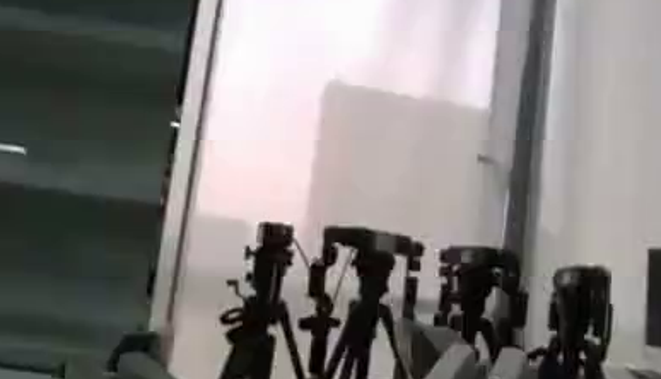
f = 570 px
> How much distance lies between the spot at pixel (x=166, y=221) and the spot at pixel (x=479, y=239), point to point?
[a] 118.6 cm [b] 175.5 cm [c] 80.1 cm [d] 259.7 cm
a
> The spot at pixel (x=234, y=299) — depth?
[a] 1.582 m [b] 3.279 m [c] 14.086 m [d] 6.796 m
a
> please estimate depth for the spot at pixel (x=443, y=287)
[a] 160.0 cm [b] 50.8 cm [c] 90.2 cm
a
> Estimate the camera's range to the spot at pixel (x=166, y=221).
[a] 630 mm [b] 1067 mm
b
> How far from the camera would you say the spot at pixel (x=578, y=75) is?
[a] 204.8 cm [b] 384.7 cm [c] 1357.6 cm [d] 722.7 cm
a
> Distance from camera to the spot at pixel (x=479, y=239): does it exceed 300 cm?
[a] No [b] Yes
a
